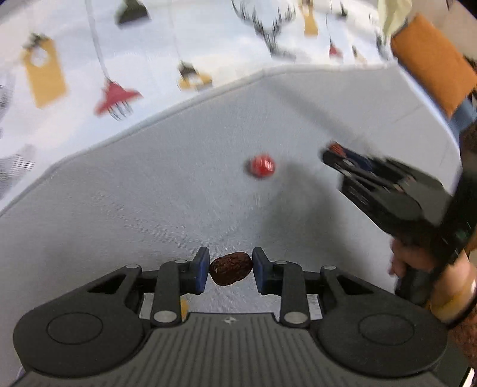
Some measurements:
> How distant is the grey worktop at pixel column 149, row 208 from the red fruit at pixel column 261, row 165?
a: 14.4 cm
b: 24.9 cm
a
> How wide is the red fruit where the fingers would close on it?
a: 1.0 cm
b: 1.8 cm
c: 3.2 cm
c
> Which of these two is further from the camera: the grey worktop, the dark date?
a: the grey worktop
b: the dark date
a
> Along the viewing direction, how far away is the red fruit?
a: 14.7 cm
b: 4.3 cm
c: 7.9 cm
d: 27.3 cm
d
